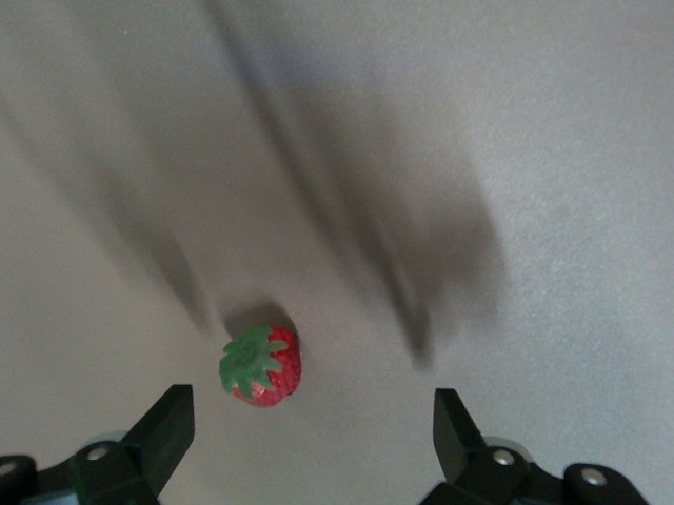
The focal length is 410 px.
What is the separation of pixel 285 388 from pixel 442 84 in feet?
0.393

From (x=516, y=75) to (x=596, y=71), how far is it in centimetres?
2.1

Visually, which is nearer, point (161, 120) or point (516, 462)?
point (516, 462)

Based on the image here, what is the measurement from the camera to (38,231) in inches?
6.91

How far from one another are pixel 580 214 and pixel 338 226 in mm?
80

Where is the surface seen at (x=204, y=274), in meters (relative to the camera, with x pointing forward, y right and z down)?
(0.167, -0.055, 0.007)

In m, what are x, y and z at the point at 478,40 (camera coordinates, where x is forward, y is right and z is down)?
(0.117, 0.040, -0.063)

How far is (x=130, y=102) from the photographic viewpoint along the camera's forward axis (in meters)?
0.145

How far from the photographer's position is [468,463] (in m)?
0.112

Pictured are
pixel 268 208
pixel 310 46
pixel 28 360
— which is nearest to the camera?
pixel 310 46

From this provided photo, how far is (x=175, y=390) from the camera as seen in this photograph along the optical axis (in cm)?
14.1

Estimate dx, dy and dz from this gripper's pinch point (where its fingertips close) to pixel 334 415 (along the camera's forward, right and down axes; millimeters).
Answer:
(18, 8, 9)

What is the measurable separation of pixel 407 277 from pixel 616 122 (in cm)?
8.0

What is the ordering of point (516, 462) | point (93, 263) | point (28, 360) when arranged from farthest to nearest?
point (28, 360)
point (93, 263)
point (516, 462)

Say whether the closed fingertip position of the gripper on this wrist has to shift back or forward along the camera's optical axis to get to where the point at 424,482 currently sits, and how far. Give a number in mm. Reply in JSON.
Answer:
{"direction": "forward", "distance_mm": 24}

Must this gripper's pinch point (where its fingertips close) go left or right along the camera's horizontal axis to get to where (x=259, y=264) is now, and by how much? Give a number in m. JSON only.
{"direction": "left", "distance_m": 0.021}

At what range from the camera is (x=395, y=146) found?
0.133 metres

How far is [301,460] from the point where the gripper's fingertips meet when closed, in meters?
0.051

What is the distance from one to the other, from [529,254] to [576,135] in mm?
40

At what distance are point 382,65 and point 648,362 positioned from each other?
0.454 ft

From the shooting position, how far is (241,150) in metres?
0.144

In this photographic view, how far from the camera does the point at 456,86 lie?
123mm

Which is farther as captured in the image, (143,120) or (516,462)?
(143,120)

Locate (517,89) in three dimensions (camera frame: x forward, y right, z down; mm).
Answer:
(120, 53, -50)

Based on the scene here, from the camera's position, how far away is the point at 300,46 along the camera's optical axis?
0.127m

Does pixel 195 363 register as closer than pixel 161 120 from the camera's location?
No

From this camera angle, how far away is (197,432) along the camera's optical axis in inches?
8.05
